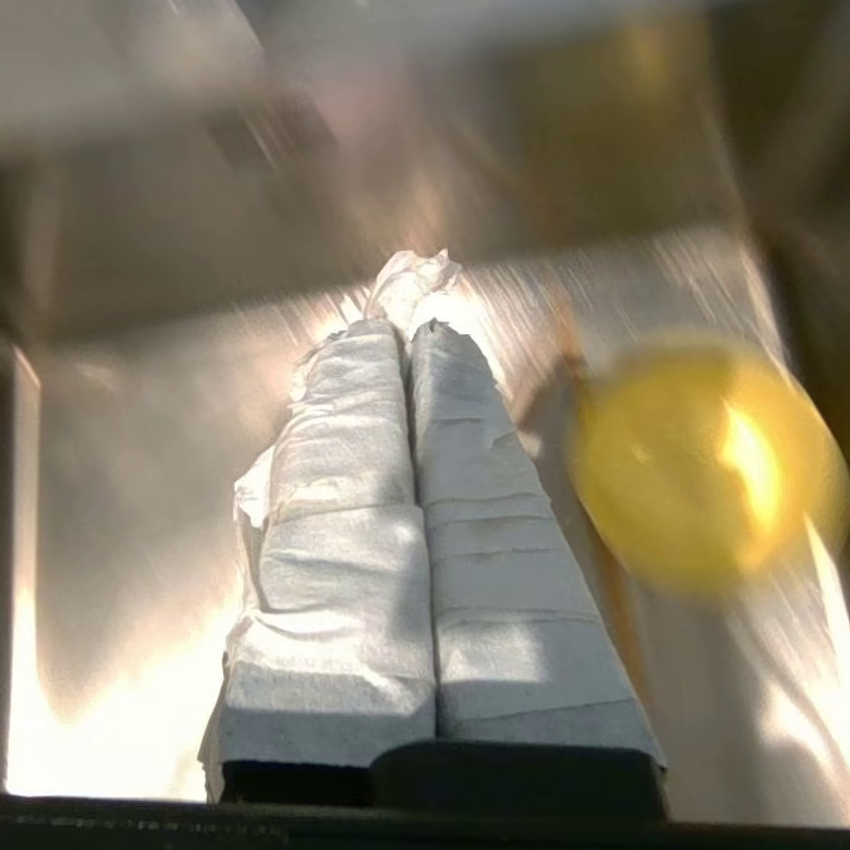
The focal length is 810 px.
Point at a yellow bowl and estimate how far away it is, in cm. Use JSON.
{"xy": [704, 457], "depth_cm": 42.8}
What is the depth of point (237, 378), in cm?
51.0
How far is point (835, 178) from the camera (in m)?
0.370
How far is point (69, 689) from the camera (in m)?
0.487
